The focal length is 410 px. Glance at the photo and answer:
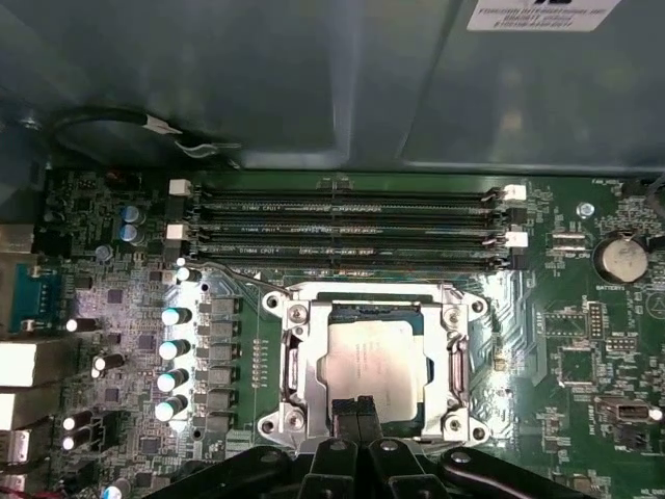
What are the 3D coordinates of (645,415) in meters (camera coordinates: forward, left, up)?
(0.171, -0.132, -0.068)

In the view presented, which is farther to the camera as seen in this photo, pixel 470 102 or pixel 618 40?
pixel 470 102

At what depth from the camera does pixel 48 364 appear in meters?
0.171

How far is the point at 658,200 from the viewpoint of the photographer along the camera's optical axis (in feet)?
0.626

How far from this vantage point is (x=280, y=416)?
0.181 meters

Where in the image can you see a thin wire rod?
[234,274]

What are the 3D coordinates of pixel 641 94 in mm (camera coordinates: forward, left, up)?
(125, -95, 49)

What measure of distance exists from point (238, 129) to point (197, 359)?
0.103 metres

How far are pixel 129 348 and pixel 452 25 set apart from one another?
18.2 centimetres

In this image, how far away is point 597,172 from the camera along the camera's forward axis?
0.631 feet

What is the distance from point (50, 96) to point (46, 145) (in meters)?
0.035

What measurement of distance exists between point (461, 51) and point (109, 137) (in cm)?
13.7

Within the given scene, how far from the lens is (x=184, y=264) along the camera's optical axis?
0.610ft

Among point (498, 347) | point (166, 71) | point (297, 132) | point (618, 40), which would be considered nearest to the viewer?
point (618, 40)

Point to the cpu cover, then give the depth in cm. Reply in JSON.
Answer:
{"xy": [303, 364], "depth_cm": 18.0}

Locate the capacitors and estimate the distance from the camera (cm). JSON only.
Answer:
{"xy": [175, 348], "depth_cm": 18.2}

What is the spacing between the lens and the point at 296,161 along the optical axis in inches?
7.66

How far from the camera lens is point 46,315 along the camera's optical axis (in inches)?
7.41

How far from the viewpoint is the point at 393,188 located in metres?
0.195

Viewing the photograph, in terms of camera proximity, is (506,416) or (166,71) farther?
(506,416)
